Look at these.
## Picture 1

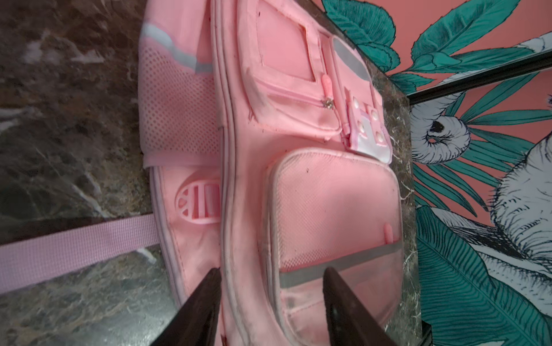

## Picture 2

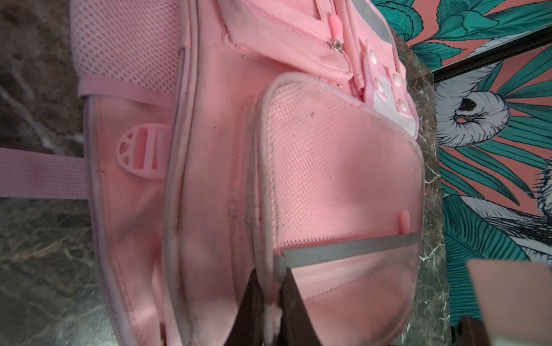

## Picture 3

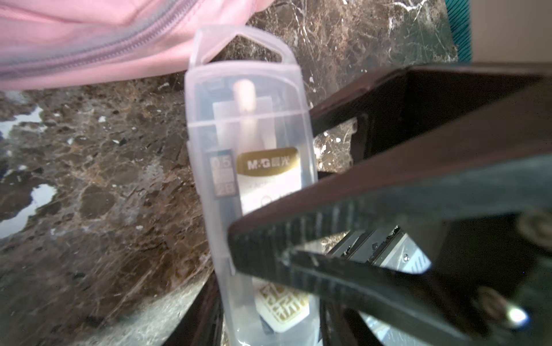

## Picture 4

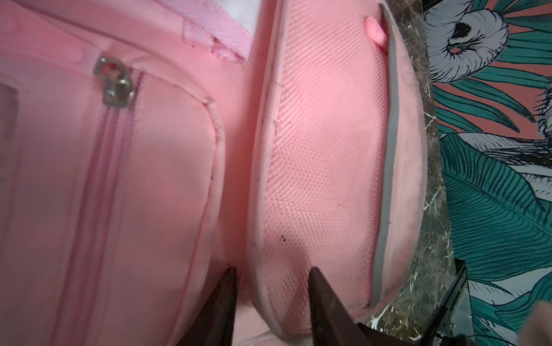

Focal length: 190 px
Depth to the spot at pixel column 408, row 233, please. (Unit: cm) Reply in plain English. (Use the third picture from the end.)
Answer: Approximately 17.4 cm.
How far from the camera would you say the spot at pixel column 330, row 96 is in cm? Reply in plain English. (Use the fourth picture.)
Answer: It's roughly 10.8 cm from the lens.
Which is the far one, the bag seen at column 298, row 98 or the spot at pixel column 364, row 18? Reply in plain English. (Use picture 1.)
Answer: It's the spot at pixel column 364, row 18.
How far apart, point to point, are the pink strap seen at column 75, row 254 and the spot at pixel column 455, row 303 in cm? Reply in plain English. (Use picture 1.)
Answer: It's about 90.4 cm.
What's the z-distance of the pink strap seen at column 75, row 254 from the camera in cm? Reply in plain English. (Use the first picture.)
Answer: I'd estimate 14.0 cm.
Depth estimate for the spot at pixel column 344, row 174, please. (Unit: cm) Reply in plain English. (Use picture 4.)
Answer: It's 11.4 cm away.
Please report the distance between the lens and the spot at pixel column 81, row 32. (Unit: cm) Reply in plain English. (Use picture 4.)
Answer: About 6.0 cm.
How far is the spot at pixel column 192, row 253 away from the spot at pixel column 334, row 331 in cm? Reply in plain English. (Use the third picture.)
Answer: Best guess: 10.2 cm.
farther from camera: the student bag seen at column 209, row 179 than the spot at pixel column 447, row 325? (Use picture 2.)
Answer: No.
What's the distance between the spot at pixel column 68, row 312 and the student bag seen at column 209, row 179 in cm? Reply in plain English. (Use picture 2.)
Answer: About 12.5 cm.
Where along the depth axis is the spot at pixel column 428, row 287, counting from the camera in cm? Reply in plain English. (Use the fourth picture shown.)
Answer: Roughly 42.0 cm.
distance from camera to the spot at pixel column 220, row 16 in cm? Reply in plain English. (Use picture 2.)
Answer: About 12.0 cm from the camera.
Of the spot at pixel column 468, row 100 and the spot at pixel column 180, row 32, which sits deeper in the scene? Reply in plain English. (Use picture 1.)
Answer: Farther: the spot at pixel column 468, row 100
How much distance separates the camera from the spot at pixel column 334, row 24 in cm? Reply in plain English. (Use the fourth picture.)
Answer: Close to 11.4 cm.
